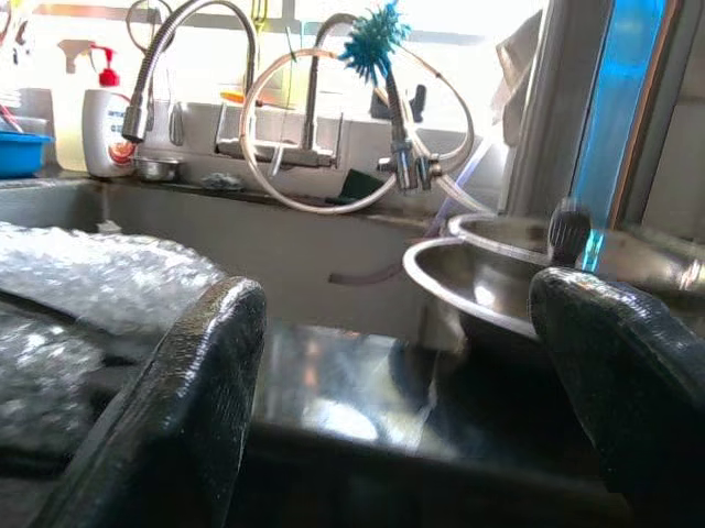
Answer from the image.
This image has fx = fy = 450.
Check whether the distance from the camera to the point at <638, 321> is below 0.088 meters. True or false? true
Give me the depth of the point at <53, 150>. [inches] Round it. It's roughly 29 inches from the lens.
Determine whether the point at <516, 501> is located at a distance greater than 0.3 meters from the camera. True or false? false
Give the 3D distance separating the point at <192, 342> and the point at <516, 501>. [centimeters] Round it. approx 12 centimeters
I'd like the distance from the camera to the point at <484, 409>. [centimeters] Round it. The depth is 16 centimeters.
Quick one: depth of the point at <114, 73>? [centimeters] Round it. Around 68 centimeters.
